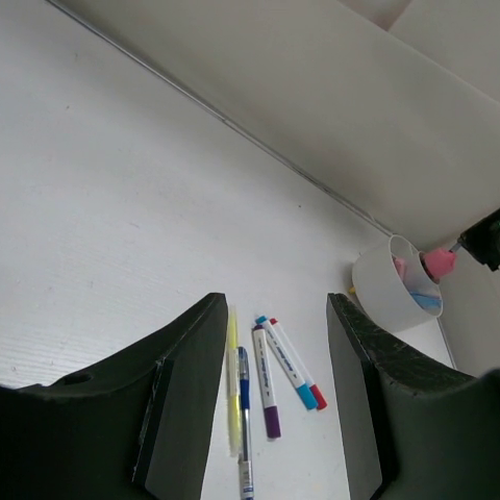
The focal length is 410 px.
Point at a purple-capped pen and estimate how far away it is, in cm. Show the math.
Location: (271, 414)
Edge pixels: (257, 325), (274, 437)
Size in pixels = sqrt((274 - 257)**2 + (437 - 325)**2) = 113 px
Actual size ~ 12.2 cm
Distance from the camera = focal length * actual size / size in pixels = 410 * 12.2 / 113 = 44.3 cm
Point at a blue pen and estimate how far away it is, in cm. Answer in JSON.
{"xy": [243, 367], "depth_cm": 42.6}
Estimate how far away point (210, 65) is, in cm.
61.3
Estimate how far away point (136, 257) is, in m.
0.401
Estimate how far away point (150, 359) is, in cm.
8.5
